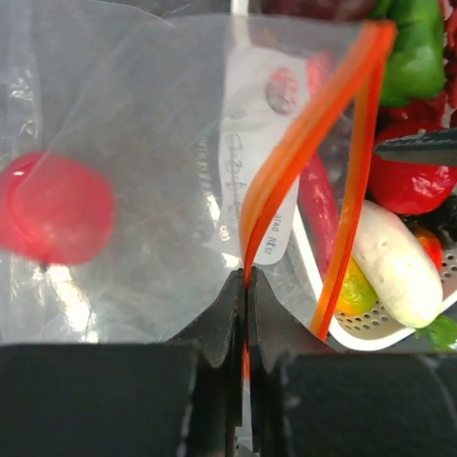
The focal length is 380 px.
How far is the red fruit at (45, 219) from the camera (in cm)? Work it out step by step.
Physical size: about 8.3 cm
Endpoints: (32, 259), (67, 158)
Size in pixels = sqrt((67 - 32)^2 + (259 - 158)^2) = 107 px
Distance = focal length * physical size / size in pixels = 380 * 8.3 / 107 = 29.5 cm
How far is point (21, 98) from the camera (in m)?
0.27
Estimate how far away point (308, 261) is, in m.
0.29
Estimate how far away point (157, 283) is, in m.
0.34
